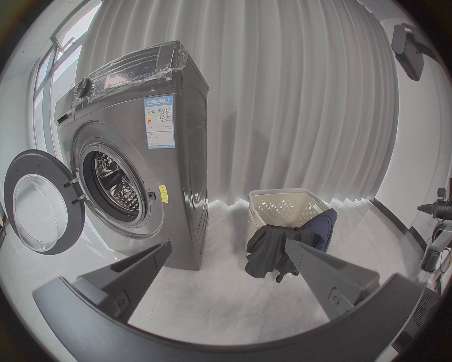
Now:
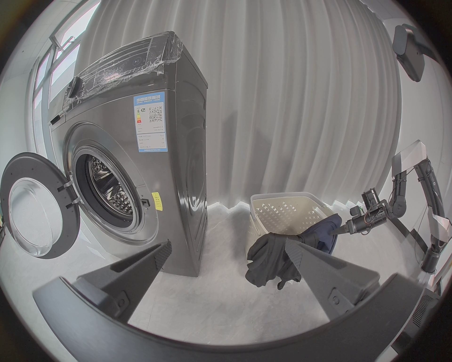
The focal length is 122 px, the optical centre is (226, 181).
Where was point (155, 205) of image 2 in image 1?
[161, 197]
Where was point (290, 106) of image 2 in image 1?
[287, 106]
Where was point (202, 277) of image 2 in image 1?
[203, 271]
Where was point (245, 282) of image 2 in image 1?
[245, 275]
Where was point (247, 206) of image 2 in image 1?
[246, 203]
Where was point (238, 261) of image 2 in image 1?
[238, 255]
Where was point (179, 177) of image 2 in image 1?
[184, 171]
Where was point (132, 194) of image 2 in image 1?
[139, 187]
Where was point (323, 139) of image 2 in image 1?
[320, 138]
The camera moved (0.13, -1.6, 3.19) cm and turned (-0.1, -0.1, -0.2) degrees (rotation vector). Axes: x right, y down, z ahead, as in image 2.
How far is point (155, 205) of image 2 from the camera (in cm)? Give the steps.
Match in image 1: (161, 197)
Lens distortion: too large to triangulate
Depth by eye ≈ 27.5 cm
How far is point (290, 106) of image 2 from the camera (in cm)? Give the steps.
Match in image 1: (287, 106)
Lens distortion: too large to triangulate
Depth by eye ≈ 65.3 cm
